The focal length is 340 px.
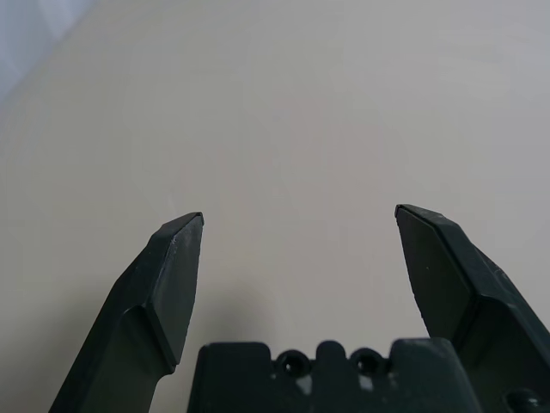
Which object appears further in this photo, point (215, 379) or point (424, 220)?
point (424, 220)

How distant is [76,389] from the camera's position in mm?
63

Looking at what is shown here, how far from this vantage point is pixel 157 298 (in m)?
0.083

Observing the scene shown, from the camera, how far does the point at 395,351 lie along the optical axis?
0.062 m

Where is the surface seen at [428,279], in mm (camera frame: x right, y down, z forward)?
(45, 21, 100)

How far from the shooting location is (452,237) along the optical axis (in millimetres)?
94

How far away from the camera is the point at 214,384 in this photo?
0.059 meters

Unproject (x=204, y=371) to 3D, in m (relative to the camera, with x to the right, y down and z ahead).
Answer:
(-0.013, 0.029, 0.061)

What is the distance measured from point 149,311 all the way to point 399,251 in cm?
16.6

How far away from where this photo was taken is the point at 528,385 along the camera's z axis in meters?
0.067

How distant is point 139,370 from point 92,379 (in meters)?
0.018

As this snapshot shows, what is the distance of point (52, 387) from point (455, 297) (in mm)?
170

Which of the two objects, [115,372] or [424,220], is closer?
[115,372]

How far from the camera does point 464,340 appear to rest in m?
0.084

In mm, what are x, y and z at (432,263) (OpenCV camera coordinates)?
(45, 16, 98)

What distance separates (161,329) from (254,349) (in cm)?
3.1

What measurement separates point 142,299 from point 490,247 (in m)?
0.210

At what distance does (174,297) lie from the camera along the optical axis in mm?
94

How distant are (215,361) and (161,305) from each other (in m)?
0.028

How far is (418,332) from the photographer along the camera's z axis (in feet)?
0.571

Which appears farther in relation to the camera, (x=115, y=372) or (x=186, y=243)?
(x=186, y=243)
